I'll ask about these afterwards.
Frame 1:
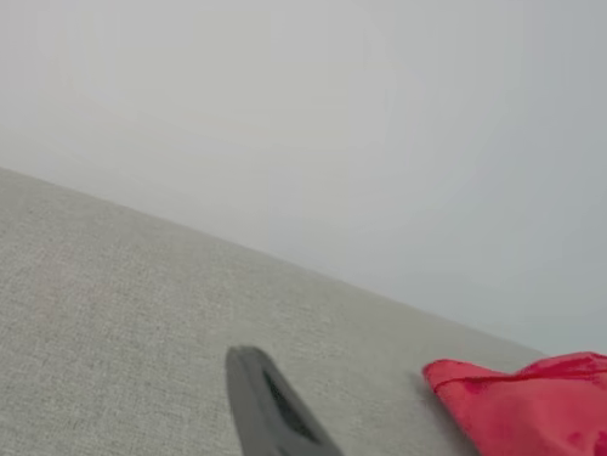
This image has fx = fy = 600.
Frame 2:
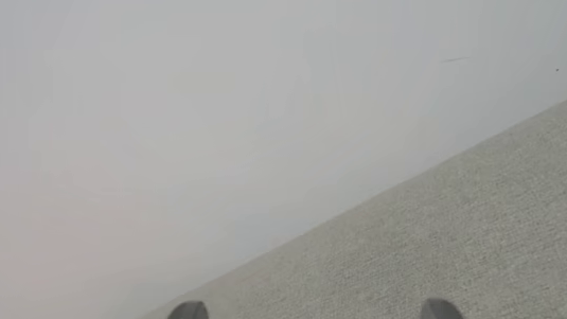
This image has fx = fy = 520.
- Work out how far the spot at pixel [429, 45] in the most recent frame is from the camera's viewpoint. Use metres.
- about 0.547 metres
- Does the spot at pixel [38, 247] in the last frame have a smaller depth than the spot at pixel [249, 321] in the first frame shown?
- no
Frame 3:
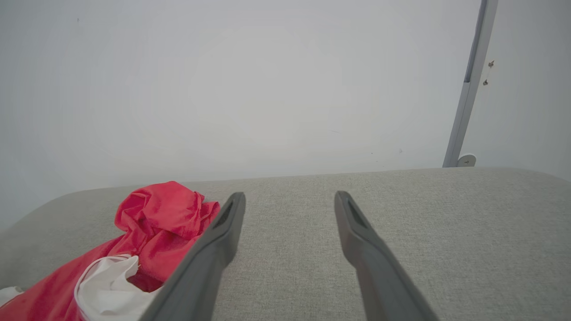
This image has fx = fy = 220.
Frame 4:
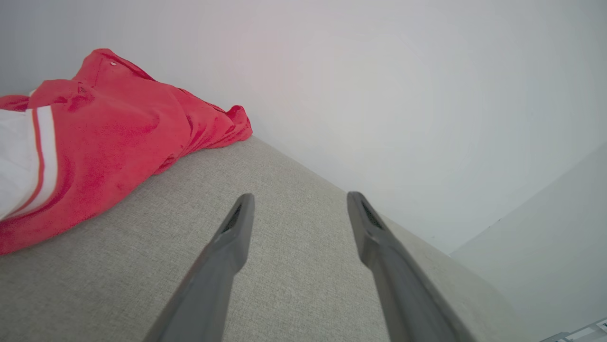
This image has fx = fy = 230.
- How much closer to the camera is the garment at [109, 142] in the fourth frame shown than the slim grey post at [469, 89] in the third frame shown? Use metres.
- 0.288 metres
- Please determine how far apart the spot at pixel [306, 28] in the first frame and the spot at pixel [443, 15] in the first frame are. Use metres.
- about 0.120 metres
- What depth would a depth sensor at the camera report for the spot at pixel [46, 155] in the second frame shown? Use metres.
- about 0.654 metres
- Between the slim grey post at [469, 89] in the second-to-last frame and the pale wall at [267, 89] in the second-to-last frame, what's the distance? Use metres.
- about 0.462 metres
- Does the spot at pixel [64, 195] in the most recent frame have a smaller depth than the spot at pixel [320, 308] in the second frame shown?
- yes
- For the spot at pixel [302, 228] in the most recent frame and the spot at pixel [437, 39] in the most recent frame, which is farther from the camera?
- the spot at pixel [437, 39] in the most recent frame
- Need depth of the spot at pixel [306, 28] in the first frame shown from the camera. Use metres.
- about 0.595 metres
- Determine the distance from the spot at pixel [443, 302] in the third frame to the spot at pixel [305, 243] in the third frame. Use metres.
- about 0.143 metres
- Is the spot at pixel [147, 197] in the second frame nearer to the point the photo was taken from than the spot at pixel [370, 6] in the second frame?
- no
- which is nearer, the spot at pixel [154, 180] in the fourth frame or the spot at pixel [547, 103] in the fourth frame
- the spot at pixel [154, 180] in the fourth frame
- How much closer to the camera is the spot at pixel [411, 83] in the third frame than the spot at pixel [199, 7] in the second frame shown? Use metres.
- 0.110 metres
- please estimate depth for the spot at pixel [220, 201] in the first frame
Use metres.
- about 0.655 metres
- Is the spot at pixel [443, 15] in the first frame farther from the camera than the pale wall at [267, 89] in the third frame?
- yes
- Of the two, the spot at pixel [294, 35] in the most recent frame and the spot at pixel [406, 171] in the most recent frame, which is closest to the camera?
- the spot at pixel [294, 35] in the most recent frame
